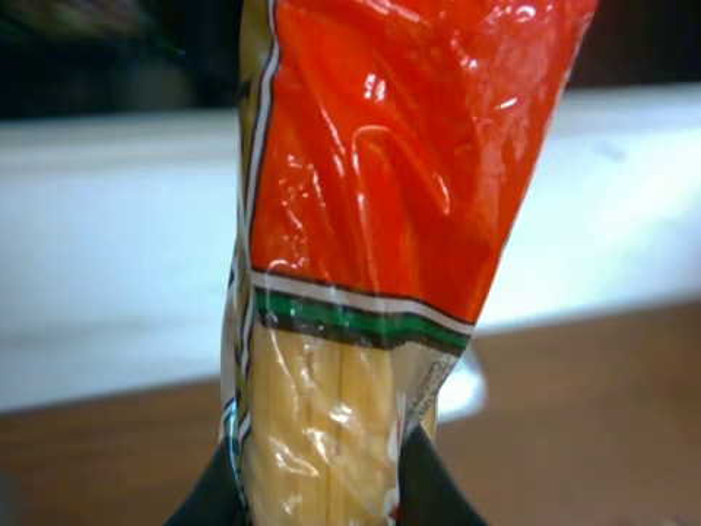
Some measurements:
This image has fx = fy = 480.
<question>Which is nearest the camera out of the spot at pixel (342, 474) and the spot at pixel (50, 117)?
A: the spot at pixel (342, 474)
B: the spot at pixel (50, 117)</question>
<answer>A</answer>
<question>How far into the scene is the spot at pixel (313, 244), counting from the camera?
A: 8 cm
B: 14 cm
C: 25 cm</question>
<answer>A</answer>
<question>Need to know if the spot at pixel (70, 469) is further from the camera than the spot at pixel (539, 368).
A: No
B: Yes</question>
<answer>A</answer>
<question>Depth of the spot at pixel (430, 328) from the viewer?
A: 8 cm
B: 4 cm</question>
<answer>A</answer>
<question>the depth at the spot at pixel (40, 35)?
A: 10 cm
B: 45 cm
C: 21 cm</question>
<answer>B</answer>
